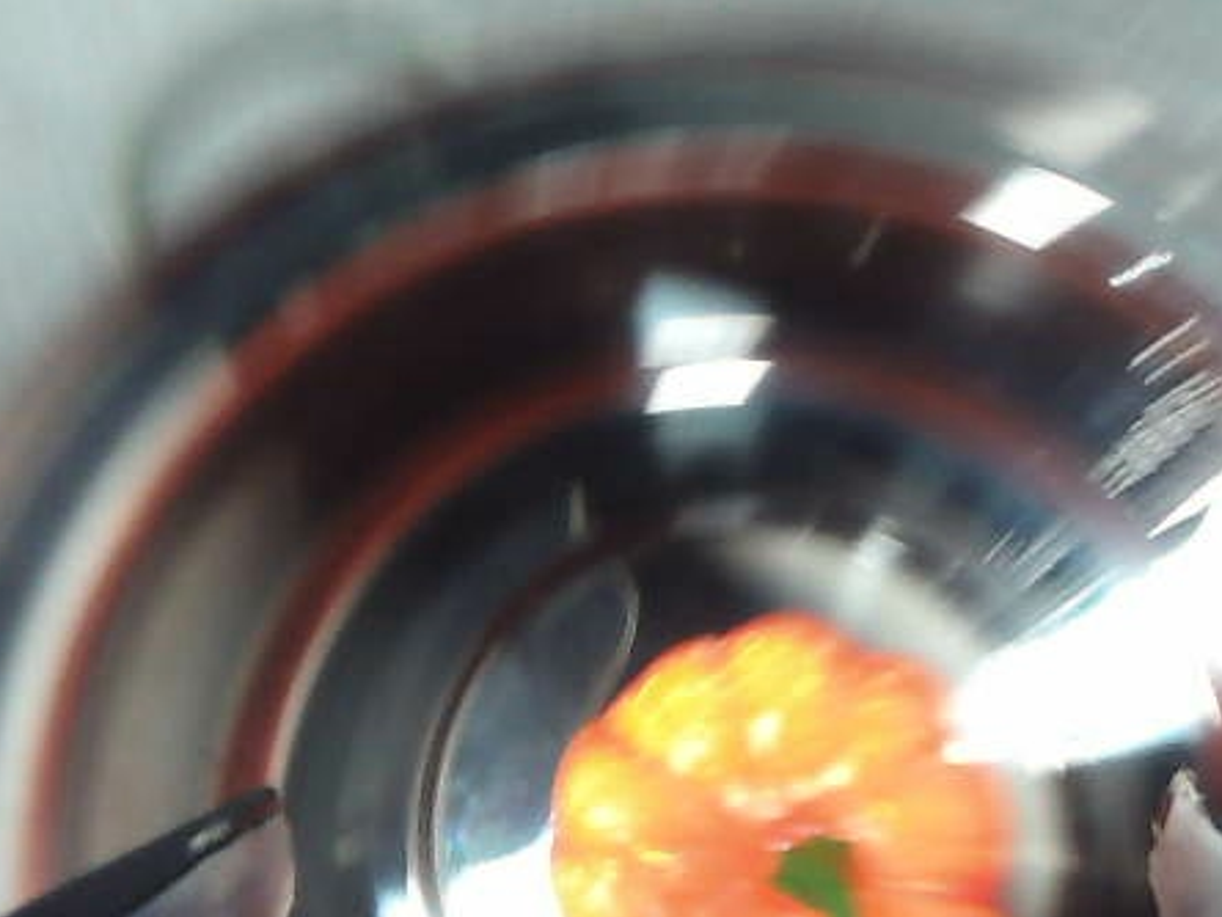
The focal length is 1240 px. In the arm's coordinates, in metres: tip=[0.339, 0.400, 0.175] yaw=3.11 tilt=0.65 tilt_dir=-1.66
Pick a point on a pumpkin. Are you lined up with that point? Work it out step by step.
Pumpkin: at (783, 855)
Where the gripper would land if lowered straight down: (706, 856)
Offset right in the image ≈ 0.011 m
Offset up in the image ≈ 0.000 m
Image right, in the arm's axes = (cos(yaw), sin(yaw)) = (cos(3.11), sin(3.11)) = (-1.000, 0.032)
Image up, in the arm's axes = (-sin(yaw), cos(yaw)) = (-0.032, -1.000)
Move = offset right · image right + offset up · image up = 0.011 · (-1.000, 0.032) + 0.000 · (-0.032, -1.000) = (-0.011, 0.000) m
New position = tip + move = (0.339, 0.400) + (-0.011, 0.000) = (0.328, 0.400) m
Distance to move = √((-0.011)² + 0.000²) = 0.011 m
Lined up (within 0.02 m)? 0.011 < 0.02, so yes
